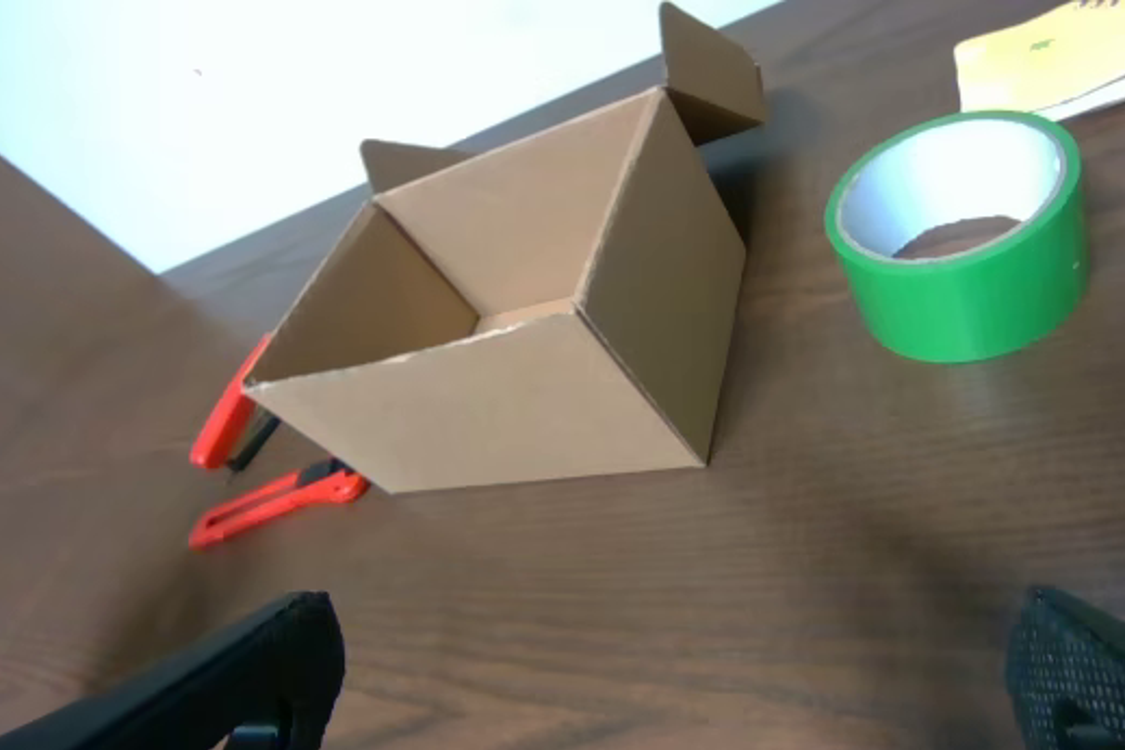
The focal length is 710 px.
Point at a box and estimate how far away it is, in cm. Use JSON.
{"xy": [497, 347], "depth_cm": 24.7}
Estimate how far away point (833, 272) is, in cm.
33.0
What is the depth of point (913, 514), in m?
0.24
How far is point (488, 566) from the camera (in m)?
0.31
